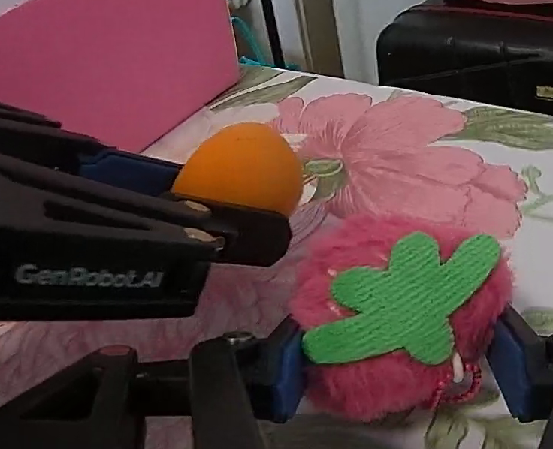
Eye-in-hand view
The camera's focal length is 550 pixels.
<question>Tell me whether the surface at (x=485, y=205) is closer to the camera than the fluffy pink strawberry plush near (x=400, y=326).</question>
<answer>nope</answer>
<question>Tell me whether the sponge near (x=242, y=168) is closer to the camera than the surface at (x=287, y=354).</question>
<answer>nope</answer>
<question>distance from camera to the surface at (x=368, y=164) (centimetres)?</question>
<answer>Roughly 26.6 cm.</answer>
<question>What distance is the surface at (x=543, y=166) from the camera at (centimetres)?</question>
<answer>The depth is 23.5 cm.</answer>
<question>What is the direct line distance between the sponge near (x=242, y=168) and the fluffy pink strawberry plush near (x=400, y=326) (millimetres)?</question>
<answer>About 84 mm, straight-line.</answer>
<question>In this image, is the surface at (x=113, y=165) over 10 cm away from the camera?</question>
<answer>yep</answer>
